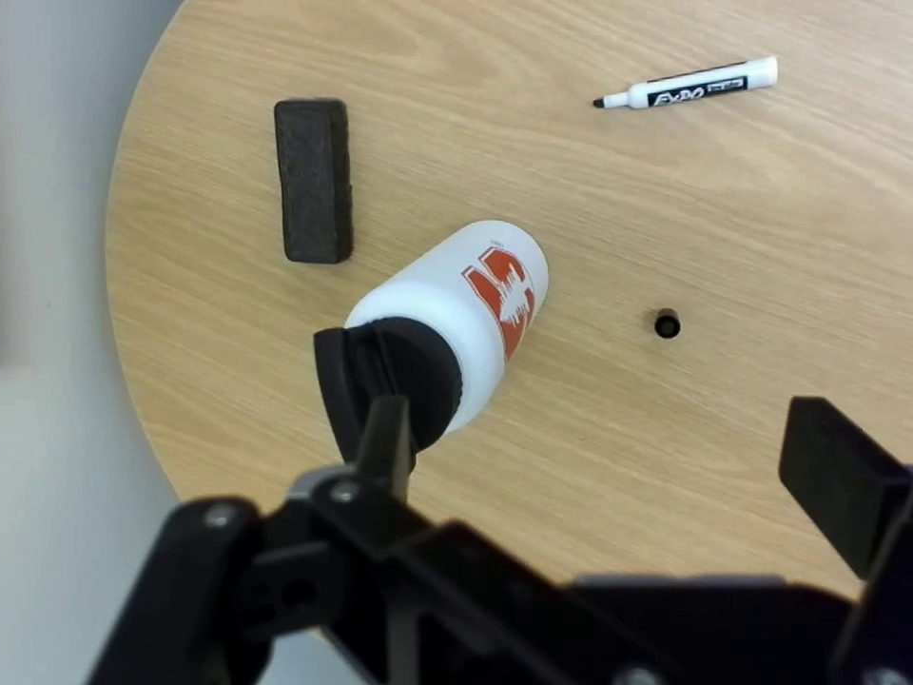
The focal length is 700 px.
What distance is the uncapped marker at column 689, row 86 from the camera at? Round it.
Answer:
46 centimetres.
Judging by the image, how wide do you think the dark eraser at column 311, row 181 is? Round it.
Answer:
Something like 5 centimetres.
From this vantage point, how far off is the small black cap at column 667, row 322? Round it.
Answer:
It's 52 centimetres away.
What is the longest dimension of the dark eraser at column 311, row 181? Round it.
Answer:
Probably 13 centimetres.
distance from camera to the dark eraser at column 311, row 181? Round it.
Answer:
It's 55 centimetres away.
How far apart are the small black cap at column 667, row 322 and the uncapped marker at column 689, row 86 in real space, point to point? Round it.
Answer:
Somewhere around 16 centimetres.
